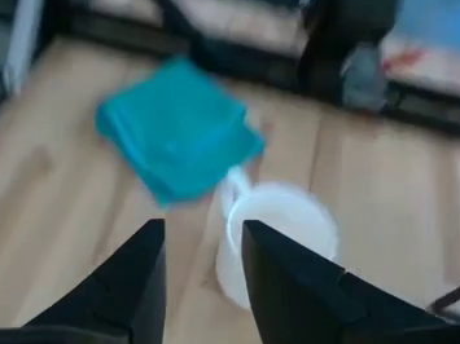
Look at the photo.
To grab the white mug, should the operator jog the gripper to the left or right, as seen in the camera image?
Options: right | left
right
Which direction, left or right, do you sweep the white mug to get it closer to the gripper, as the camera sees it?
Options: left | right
left
